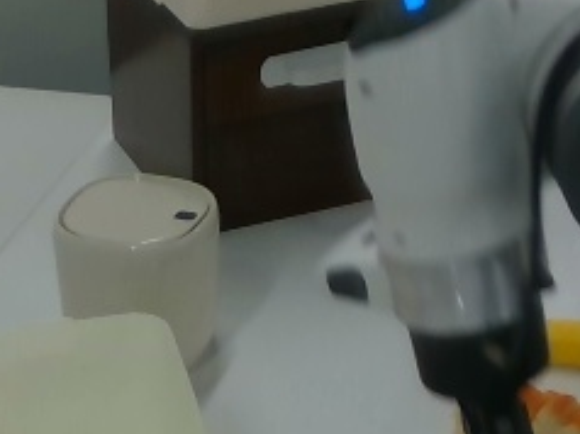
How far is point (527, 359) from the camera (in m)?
0.824
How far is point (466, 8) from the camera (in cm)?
71.4
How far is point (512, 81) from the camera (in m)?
0.743
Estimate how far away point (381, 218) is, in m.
0.798
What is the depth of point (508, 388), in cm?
83.0
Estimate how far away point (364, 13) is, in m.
0.752
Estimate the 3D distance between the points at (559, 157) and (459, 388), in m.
0.171
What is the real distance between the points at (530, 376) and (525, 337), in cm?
2.6
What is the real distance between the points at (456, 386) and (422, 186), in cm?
13.4
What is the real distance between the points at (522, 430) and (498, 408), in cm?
2.0
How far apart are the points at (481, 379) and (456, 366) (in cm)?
1.5
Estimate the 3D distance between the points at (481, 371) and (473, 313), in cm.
4.4
